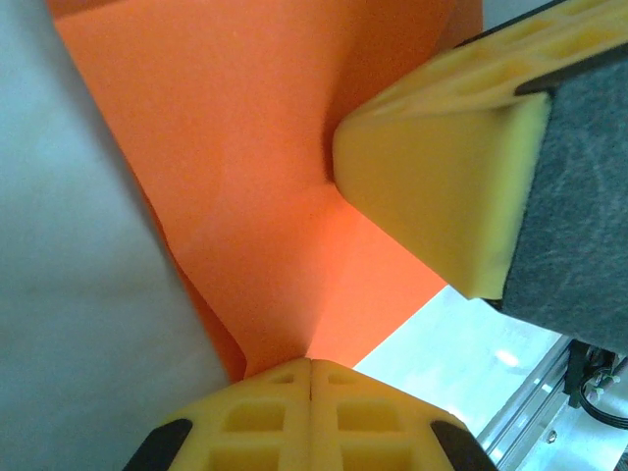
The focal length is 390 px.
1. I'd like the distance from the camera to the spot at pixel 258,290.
3.1 inches
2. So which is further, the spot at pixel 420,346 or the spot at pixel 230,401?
the spot at pixel 420,346
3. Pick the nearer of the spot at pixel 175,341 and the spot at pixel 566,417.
the spot at pixel 175,341
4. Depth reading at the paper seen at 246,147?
2.7 inches
